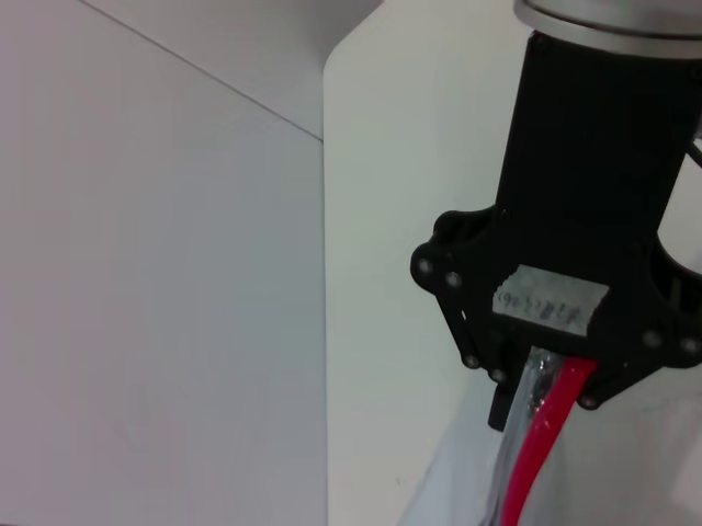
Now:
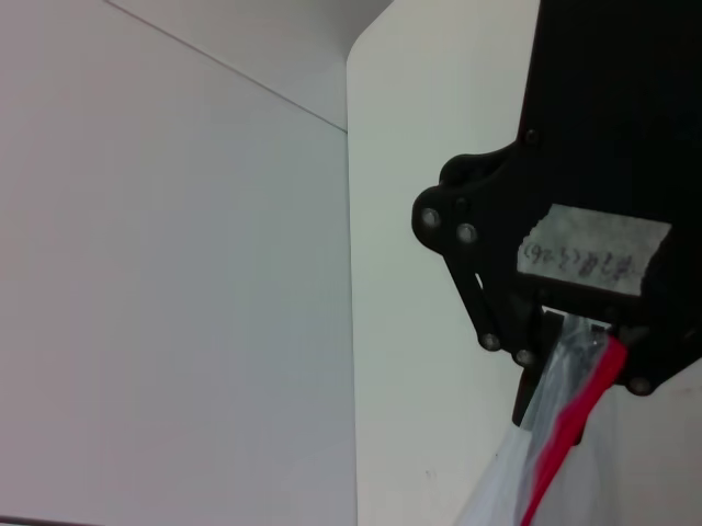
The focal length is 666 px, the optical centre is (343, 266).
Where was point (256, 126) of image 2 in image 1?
[235, 134]
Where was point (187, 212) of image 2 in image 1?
[168, 217]
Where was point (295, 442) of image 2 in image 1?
[268, 440]
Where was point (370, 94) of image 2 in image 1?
[345, 105]
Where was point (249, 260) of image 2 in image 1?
[227, 265]
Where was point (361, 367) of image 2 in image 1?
[332, 369]
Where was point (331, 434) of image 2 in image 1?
[302, 433]
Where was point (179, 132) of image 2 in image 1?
[161, 139]
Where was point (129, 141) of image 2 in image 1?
[113, 148]
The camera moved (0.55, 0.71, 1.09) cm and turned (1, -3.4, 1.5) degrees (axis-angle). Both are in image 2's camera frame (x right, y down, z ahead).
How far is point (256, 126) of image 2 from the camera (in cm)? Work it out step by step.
Match in image 1: (235, 134)
Lens distortion: small
Corrected for the turn = (235, 134) rotated by (-1, 3.4, -1.5) degrees = (272, 149)
Shift in y = 149 - 126 = 23 px
Pixels from centre = 149 - 266 = -117 px
Depth = (focal length * move down - pixels from centre * move ahead) / shift = (666 * 0.71 - (-117) * 1.09) / 23 = (472.86 - (-127.53)) / 23 = 600.39 / 23 = 26.1 cm
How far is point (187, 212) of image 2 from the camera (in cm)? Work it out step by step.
Match in image 1: (168, 217)
Lens distortion: small
Corrected for the turn = (168, 217) rotated by (-1, 3.4, -1.5) degrees = (209, 233)
Shift in x = 209 - 187 = 22 px
Pixels from centre = 209 - 343 = -134 px
Depth = (focal length * move right - pixels from centre * move ahead) / shift = (666 * 0.55 - (-134) * 1.09) / 22 = (366.3 - (-146.06)) / 22 = 512.36 / 22 = 23.3 cm
